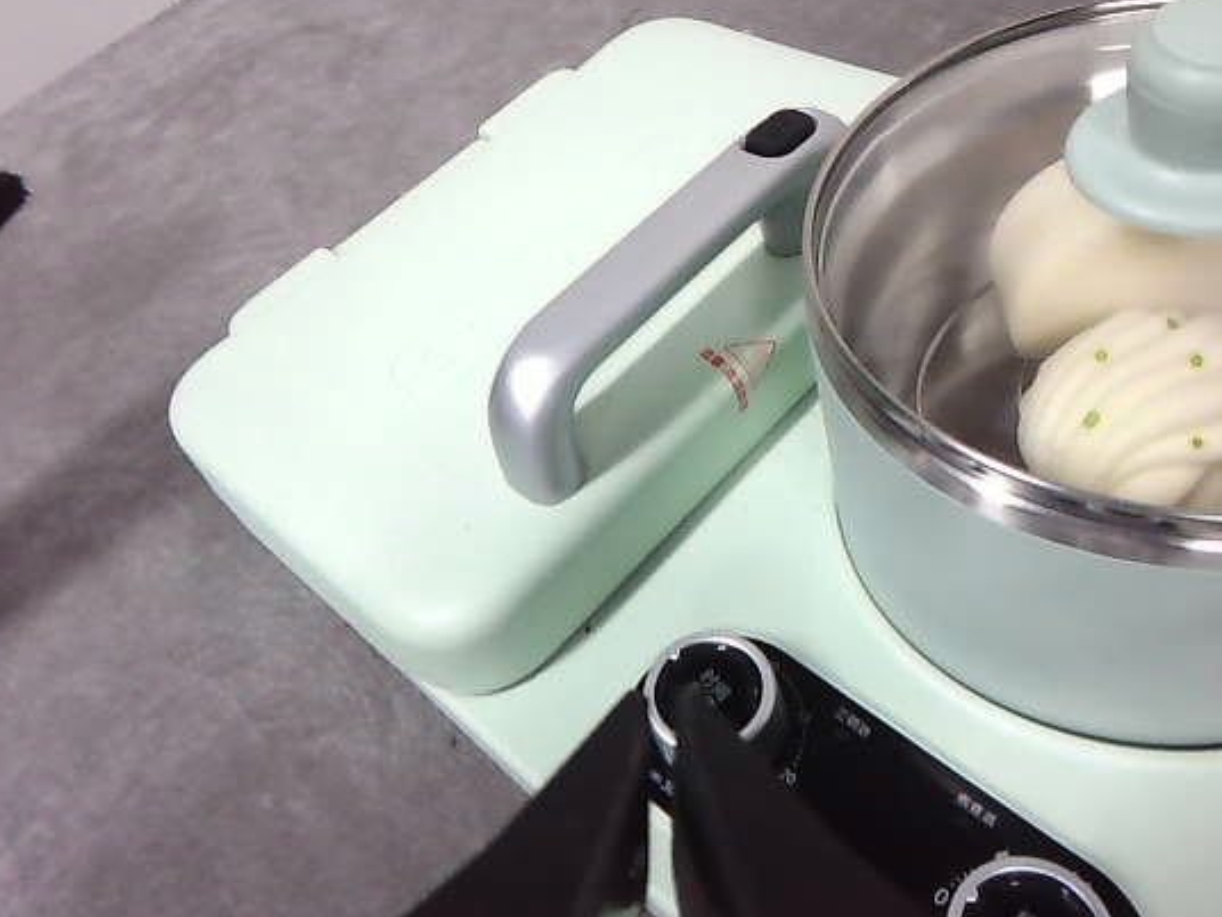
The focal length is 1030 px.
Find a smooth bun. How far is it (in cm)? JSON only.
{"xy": [1049, 254], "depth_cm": 25.0}
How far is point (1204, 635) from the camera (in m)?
0.195
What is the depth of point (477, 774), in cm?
32.8
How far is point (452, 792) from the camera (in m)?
0.326
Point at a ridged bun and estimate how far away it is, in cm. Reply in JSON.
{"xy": [1159, 409], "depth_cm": 21.6}
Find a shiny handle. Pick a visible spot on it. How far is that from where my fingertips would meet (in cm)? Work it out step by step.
Where the fingertips would meet: pixel (664, 724), depth ≈ 12.3 cm
Shiny handle: pixel (639, 311), depth ≈ 26.4 cm
Forward = object depth − fingertip depth = 26.4 − 12.3 = 14.1 cm
Right of the fingertips ≈ -0.5 cm
Down from the fingertips ≈ -7.2 cm
Total distance = √(forward² + right² + down²) = √(14.1² + (-0.5)² + (-7.2)²) = 15.8 cm
